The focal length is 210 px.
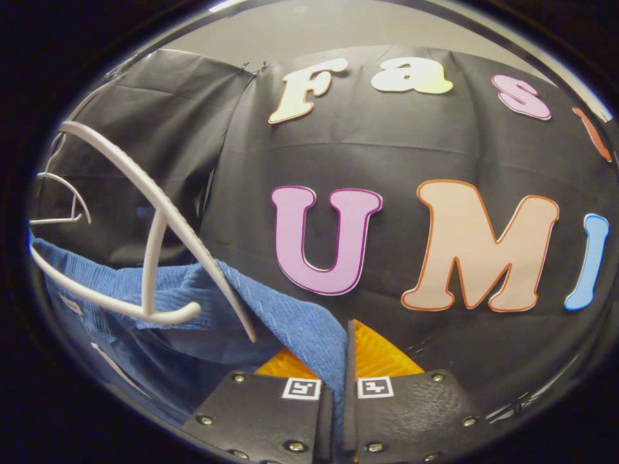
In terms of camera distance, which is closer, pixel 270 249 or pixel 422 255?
pixel 422 255

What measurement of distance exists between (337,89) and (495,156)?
1.617 ft

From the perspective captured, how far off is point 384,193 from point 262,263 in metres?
0.392

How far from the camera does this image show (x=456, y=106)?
0.311 m

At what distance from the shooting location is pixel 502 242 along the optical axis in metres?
0.266

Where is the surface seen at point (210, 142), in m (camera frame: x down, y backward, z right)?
(-0.388, -0.660, -0.399)

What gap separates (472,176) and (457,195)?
0.074 meters

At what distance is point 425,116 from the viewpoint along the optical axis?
354 mm

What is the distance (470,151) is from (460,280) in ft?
1.041

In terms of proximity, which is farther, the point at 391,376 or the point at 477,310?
the point at 477,310

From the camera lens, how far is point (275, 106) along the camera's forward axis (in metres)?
0.604

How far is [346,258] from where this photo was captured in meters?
0.447

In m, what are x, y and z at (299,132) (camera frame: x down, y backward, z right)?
(-0.325, -0.529, -0.039)

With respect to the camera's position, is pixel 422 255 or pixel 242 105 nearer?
pixel 422 255

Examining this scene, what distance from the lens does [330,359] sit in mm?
79

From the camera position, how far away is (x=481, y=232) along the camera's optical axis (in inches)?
11.35

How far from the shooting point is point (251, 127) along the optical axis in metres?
0.648
